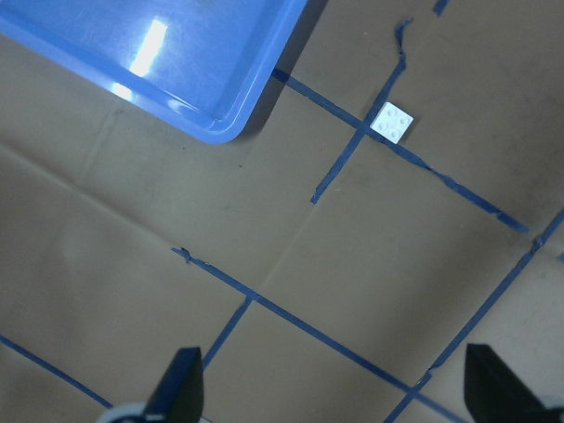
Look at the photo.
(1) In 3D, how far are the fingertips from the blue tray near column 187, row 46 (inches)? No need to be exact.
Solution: 16 in
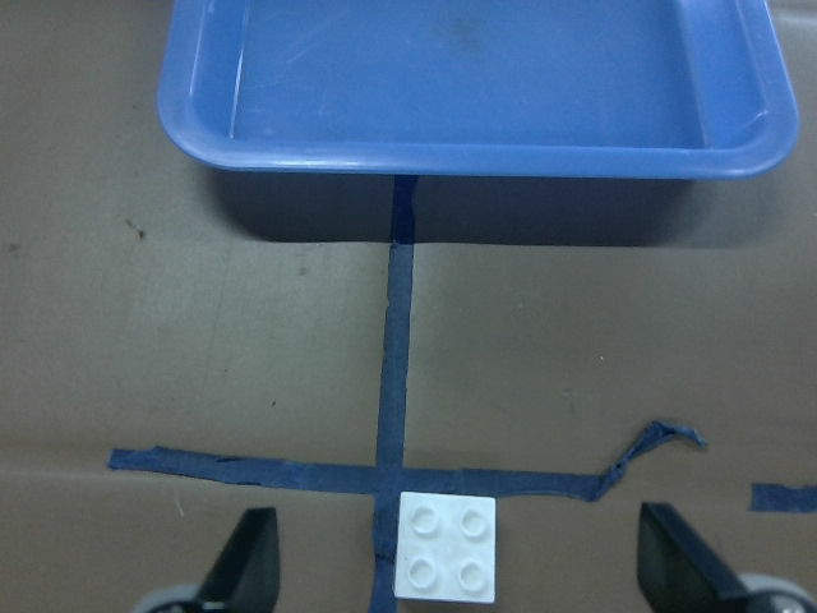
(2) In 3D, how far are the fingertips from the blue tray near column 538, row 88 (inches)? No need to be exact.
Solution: 8 in
